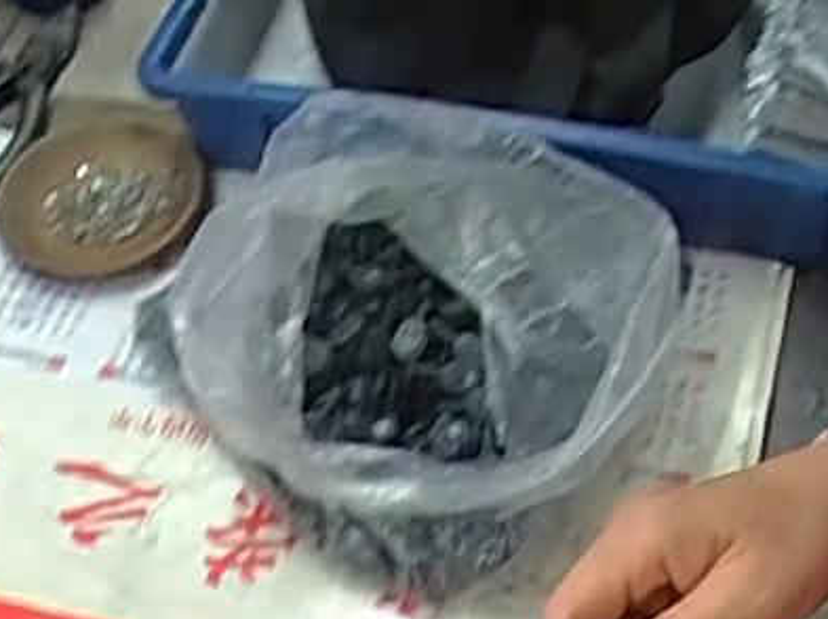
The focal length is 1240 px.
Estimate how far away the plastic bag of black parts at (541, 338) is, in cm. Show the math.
Edge pixels: (603, 171), (310, 542)
Actual size ≈ 21.9 cm
Size in pixels = √((603 − 310)² + (542 − 171)²) = 473 px
Distance from the camera = focal length × actual size ÷ size in pixels = 1240 × 21.9 ÷ 473 = 57.4 cm
